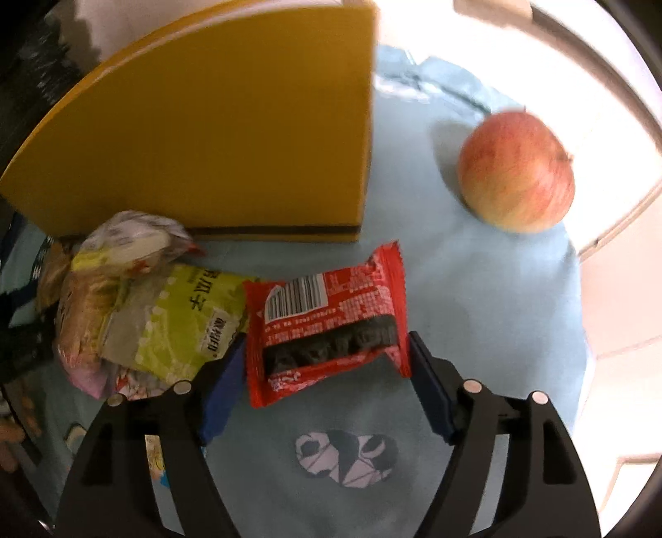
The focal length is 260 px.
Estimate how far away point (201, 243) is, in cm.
14.6
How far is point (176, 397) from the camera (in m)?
0.07
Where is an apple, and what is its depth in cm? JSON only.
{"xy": [517, 170], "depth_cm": 9.3}
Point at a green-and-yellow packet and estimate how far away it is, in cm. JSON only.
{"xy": [178, 323], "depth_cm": 11.1}
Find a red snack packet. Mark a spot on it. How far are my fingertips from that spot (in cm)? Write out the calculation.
Where the fingertips would meet: at (329, 340), depth ≈ 12.9 cm
Red snack packet: at (327, 319), depth ≈ 9.9 cm
Ahead = object depth - fingertip depth = 9.9 - 12.9 = -3.0 cm
Right of the fingertips ≈ -0.1 cm
Down from the fingertips ≈ -1.7 cm
Distance = √(ahead² + right² + down²) = √((-3.0)² + (-0.1)² + (-1.7)²) = 3.4 cm
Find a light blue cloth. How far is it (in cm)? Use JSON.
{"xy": [476, 290], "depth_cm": 12.6}
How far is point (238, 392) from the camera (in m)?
0.09
